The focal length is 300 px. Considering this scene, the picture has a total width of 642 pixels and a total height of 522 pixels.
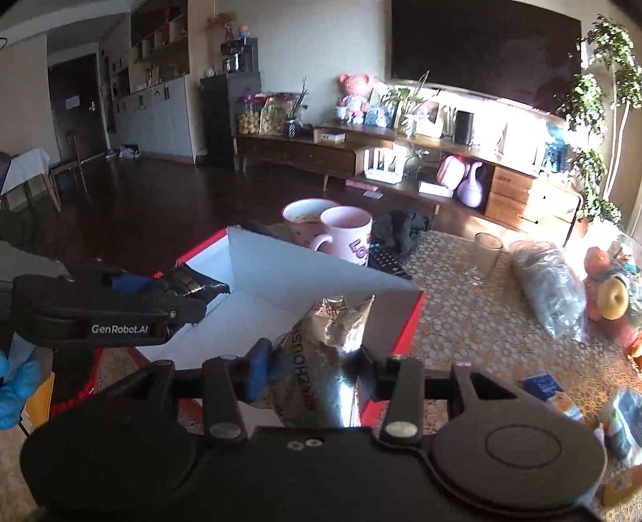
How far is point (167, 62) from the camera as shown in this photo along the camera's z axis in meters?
2.54

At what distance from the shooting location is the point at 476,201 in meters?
1.46

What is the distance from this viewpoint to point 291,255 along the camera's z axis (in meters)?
0.37

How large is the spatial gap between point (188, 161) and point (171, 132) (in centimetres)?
45.4

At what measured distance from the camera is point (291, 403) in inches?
4.60

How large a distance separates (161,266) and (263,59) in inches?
77.08

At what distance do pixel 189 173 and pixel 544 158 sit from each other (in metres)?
2.91

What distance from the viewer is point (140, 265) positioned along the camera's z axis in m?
1.44

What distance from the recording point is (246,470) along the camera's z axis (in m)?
0.04

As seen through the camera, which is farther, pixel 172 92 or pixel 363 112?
pixel 172 92

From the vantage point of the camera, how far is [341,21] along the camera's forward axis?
1.55m

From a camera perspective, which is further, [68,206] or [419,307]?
[68,206]

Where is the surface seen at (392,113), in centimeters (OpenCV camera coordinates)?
(50.9, -105.8, 172.8)

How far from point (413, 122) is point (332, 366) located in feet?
5.81

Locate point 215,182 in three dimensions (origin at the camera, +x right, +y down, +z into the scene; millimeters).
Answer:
(-846, -774, 2360)

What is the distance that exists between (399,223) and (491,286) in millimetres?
211

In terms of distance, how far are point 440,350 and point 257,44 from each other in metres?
2.75

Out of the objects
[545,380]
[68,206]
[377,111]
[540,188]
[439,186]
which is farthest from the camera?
[68,206]

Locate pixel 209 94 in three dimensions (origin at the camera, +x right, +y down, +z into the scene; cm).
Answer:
(-94.0, -159.5, 219.3)

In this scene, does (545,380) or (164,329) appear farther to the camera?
(545,380)

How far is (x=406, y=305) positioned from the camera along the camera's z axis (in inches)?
12.10

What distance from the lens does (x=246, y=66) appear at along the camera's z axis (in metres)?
2.09

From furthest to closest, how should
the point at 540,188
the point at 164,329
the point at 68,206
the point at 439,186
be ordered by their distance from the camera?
the point at 68,206 > the point at 439,186 > the point at 540,188 > the point at 164,329
